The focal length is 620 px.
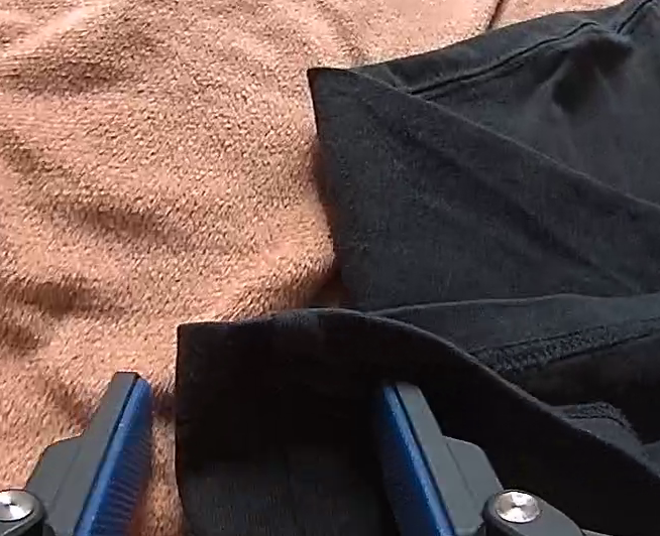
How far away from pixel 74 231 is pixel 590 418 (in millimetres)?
123

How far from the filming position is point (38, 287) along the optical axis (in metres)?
0.122

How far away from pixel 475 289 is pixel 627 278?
50mm

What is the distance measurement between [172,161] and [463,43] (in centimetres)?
9.8

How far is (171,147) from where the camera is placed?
146 millimetres

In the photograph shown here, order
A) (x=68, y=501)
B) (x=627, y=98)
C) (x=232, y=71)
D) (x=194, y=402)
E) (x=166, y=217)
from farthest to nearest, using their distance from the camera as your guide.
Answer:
(x=627, y=98) > (x=232, y=71) > (x=166, y=217) > (x=194, y=402) > (x=68, y=501)

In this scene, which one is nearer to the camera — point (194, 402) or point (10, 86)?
point (194, 402)

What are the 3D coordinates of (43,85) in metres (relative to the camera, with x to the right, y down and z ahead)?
(-0.074, -0.048, 0.145)

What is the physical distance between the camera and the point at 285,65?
0.539 feet

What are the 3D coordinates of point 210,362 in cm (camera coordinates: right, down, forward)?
(-2.2, 1.8, 11.3)

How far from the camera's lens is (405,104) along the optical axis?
0.150 metres

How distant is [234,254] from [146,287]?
0.021 meters

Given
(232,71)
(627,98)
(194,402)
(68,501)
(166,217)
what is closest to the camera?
(68,501)

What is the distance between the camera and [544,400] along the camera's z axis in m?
0.127

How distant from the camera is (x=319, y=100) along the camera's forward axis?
0.148 meters

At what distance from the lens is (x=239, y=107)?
0.155 metres

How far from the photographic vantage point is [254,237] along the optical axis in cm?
13.9

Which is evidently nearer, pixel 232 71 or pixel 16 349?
pixel 16 349

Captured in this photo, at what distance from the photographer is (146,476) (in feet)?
0.366

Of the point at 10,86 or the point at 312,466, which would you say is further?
the point at 10,86

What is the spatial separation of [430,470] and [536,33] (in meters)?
0.153

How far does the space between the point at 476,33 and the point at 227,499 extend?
158 mm

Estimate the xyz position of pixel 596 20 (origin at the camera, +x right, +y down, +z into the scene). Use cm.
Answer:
(10.1, -8.9, 20.1)
